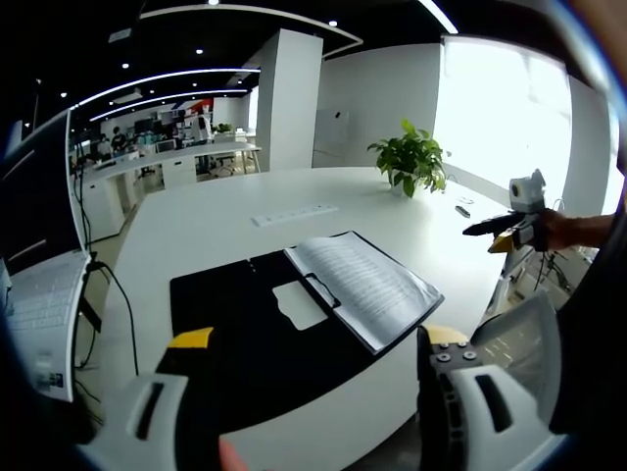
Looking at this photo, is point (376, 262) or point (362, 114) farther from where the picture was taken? point (362, 114)
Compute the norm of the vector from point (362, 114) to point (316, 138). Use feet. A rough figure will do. 4 feet
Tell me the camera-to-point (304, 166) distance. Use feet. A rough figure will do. 10 feet
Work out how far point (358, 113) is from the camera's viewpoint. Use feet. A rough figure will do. 9 feet
